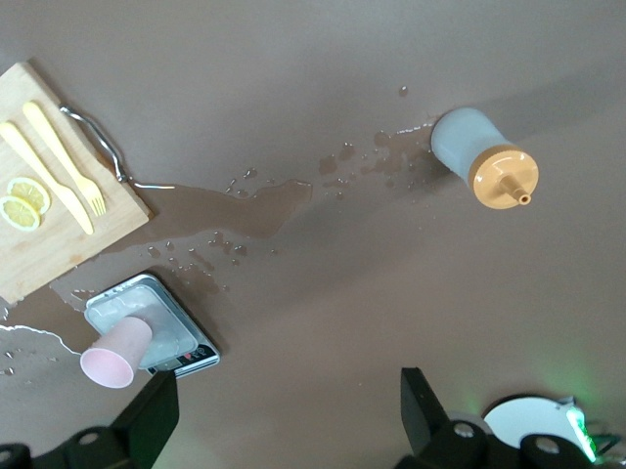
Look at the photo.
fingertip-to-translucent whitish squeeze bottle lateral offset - right 7 inches
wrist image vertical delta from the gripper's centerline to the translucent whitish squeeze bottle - up 4 inches
